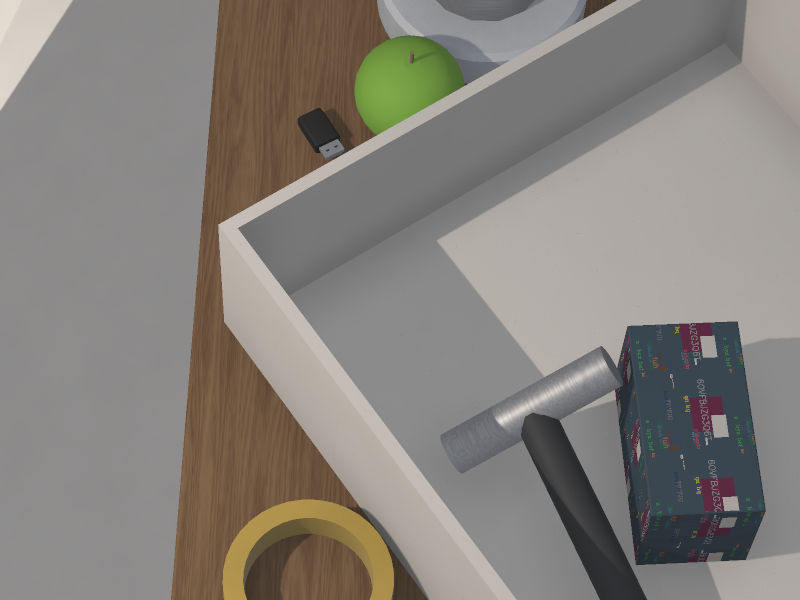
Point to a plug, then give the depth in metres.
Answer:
(321, 133), 1.578 metres

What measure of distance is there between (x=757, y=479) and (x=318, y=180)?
1.013 feet

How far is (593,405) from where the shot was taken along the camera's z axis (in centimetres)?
149.9

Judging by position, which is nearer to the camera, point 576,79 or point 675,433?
point 675,433

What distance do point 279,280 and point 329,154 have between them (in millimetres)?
112

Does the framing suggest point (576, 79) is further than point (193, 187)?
No

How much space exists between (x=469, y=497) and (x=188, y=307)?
0.914 meters

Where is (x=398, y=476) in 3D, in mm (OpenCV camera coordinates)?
(-1, 98, 1357)

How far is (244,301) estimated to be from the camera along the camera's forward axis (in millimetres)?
1454

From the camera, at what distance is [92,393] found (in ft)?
7.521

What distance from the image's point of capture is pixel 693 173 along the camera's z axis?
1.582 metres

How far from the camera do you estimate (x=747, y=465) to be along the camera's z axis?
1.401 meters

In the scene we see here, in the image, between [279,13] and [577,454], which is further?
[279,13]

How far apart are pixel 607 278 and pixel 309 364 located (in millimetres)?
238

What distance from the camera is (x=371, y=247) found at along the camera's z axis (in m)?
1.547

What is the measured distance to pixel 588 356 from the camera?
1426 millimetres

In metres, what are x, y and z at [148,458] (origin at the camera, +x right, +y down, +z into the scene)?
(-0.234, 0.147, 2.262)

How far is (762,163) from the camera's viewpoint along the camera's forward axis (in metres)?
1.587
